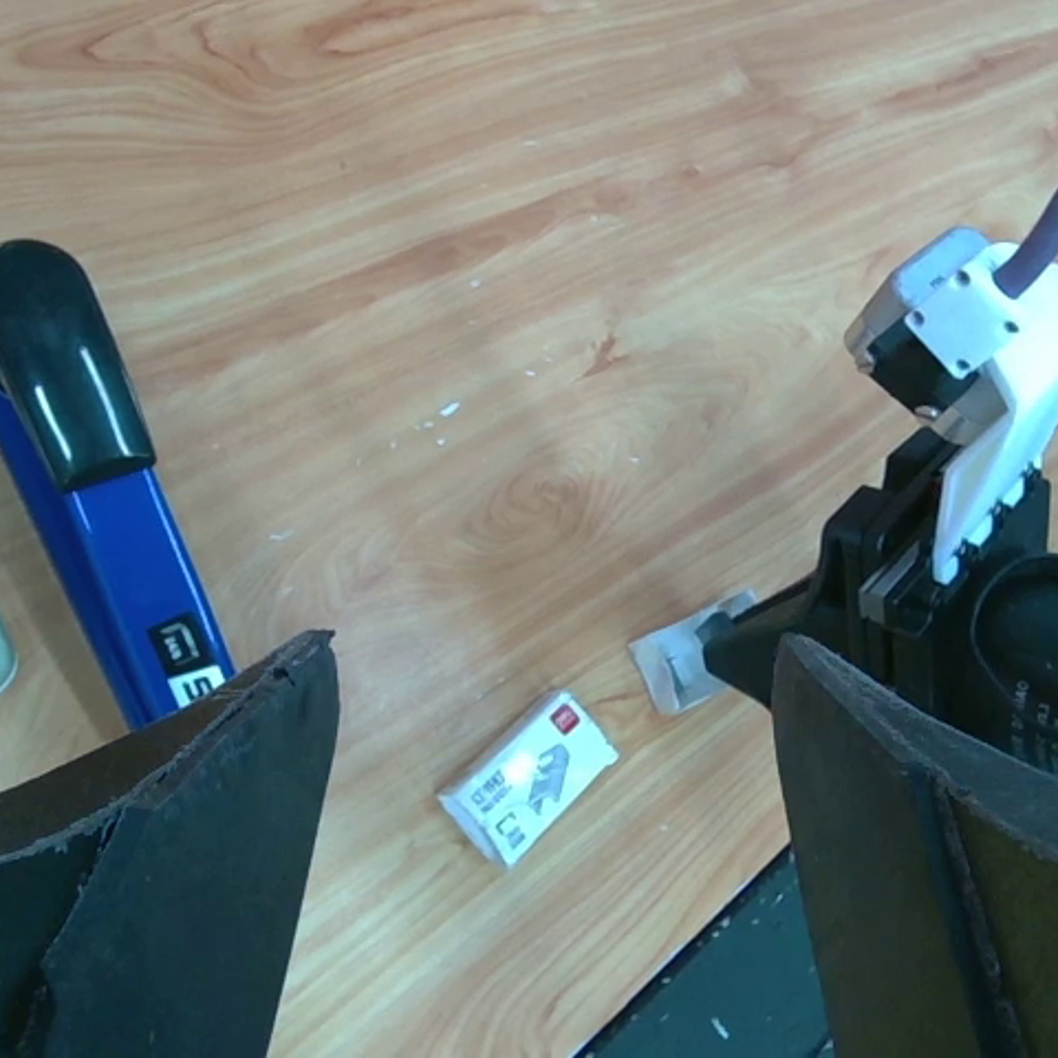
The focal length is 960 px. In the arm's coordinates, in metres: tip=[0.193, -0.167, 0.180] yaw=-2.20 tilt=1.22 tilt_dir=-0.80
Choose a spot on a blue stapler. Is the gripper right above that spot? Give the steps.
Blue stapler: pixel (40, 362)
Going straight down, the gripper lands at: (316, 734)
Error right in the image ~ -0.088 m
Error up in the image ~ 0.080 m
Image right, in the arm's axes = (cos(yaw), sin(yaw)) = (cos(-2.20), sin(-2.20)) = (-0.589, -0.808)
Image up, in the arm's axes = (-sin(yaw), cos(yaw)) = (0.808, -0.589)
Move = error right * image right + error up * image up = -0.088 * (-0.589, -0.808) + 0.080 * (0.808, -0.589) = (0.116, 0.024) m
Goal = tip + move = (0.193, -0.167) + (0.116, 0.024) = (0.309, -0.143) m
Distance to move = sqrt(0.116**2 + 0.024**2) = 0.118 m
Lined up (within 0.02 m)? 0.118 >= 0.02, so no
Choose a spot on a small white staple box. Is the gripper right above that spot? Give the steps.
Small white staple box: pixel (541, 765)
Going straight down, the gripper lands at: (316, 734)
Error right in the image ~ 0.071 m
Error up in the image ~ -0.008 m
Image right, in the arm's axes = (cos(yaw), sin(yaw)) = (cos(-2.20), sin(-2.20)) = (-0.589, -0.808)
Image up, in the arm's axes = (-sin(yaw), cos(yaw)) = (0.808, -0.589)
Move = error right * image right + error up * image up = 0.071 * (-0.589, -0.808) + (-0.008) * (0.808, -0.589) = (-0.048, -0.053) m
Goal = tip + move = (0.193, -0.167) + (-0.048, -0.053) = (0.145, -0.220) m
Distance to move = sqrt((-0.048)**2 + (-0.053)**2) = 0.072 m
Lined up (within 0.02 m)? 0.072 >= 0.02, so no
